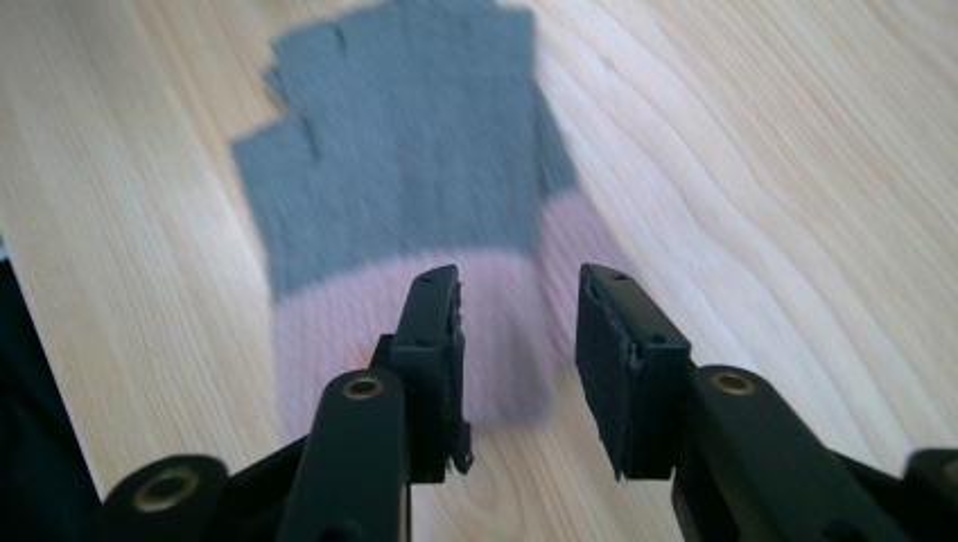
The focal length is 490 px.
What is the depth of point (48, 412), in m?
0.185
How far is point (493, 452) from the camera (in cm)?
16.2
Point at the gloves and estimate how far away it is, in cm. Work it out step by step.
Pixel: (419, 145)
Endpoints: (264, 246), (578, 190)
Size in pixels = √((578 − 264)² + (246 − 190)²) = 319 px
Physical size ≈ 11.2 cm
Depth = focal length × physical size / size in pixels = 490 × 11.2 / 319 = 17.2 cm
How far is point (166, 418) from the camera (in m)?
0.169
